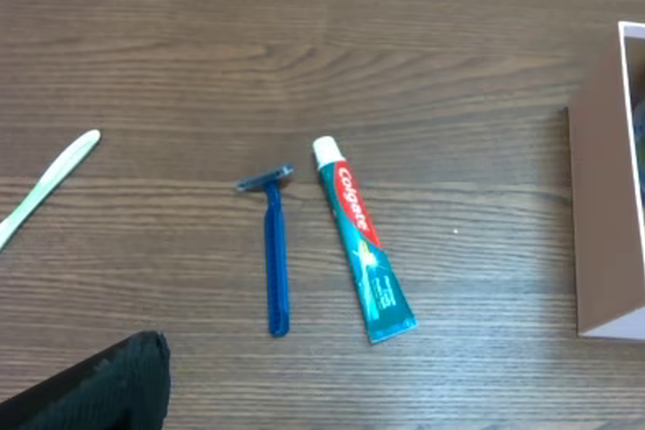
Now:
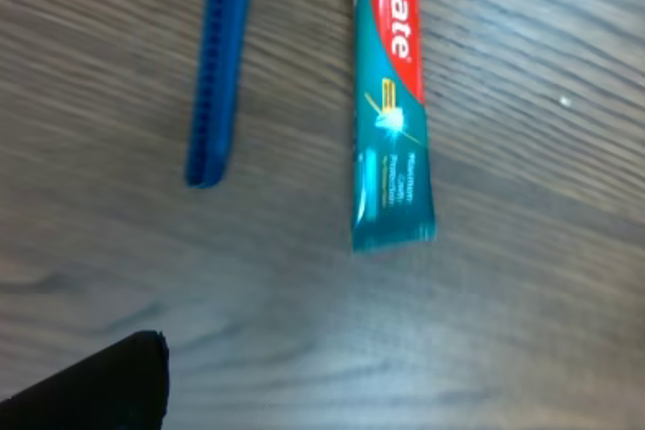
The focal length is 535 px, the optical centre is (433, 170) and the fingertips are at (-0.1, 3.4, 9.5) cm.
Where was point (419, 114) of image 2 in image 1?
[382, 254]
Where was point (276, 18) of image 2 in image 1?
[300, 240]
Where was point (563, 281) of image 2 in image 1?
[504, 329]
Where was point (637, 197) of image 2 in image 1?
[519, 266]
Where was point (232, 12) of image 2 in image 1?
[278, 245]
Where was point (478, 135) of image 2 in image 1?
[419, 262]
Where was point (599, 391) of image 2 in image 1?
[568, 398]
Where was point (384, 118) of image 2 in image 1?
[366, 260]
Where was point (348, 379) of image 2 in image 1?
out of view
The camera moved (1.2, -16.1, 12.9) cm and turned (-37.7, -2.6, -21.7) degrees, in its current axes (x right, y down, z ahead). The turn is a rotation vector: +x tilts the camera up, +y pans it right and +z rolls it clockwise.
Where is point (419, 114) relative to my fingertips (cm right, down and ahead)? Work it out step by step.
In image 1: (382, 254)
Lens distortion: small
Corrected for the turn = (382, 254) rotated by (37.7, 2.6, 21.7) degrees = (445, -139)
Shift in y = -139 - 114 = -253 px
Pixels from centre = -139 - 170 = -309 px
Depth = (focal length * move down - pixels from centre * move ahead) / shift = (535 * (-16.1) - (-309) * 12.9) / (-253) = (-8613.5 - (-3986.1)) / (-253) = -4627.4 / (-253) = 18.3 cm
Right of the camera = (x - centre x) * depth / focal length = (419 - 433) * 18.3 / 535 = -0.5 cm
Down from the camera = (y - centre y) * depth / focal length = (114 - 170) * 18.3 / 535 = -1.9 cm
Offset = (right, down, depth) - fingertips = (-0.5, -1.9, 18.3) - (-0.1, 3.4, 9.5) = (-0.4, -5.3, 8.8) cm
Would closing now pinch that exact spot? no
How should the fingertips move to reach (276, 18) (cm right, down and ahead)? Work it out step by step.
In image 1: (300, 240)
Lens distortion: small
Corrected for the turn = (300, 240) rotated by (37.7, 2.6, 21.7) degrees = (361, -195)
Shift in y = -195 - 18 = -213 px
Pixels from centre = -195 - 170 = -365 px
Depth = (focal length * move down - pixels from centre * move ahead) / shift = (535 * (-16.1) - (-365) * 12.9) / (-213) = (-8613.5 - (-4708.5)) / (-213) = -3905 / (-213) = 18.3 cm
Right of the camera = (x - centre x) * depth / focal length = (276 - 433) * 18.3 / 535 = -5.4 cm
Down from the camera = (y - centre y) * depth / focal length = (18 - 170) * 18.3 / 535 = -5.2 cm
Offset = (right, down, depth) - fingertips = (-5.4, -5.2, 18.3) - (-0.1, 3.4, 9.5) = (-5.3, -8.6, 8.8) cm
Would closing now pinch that exact spot? no
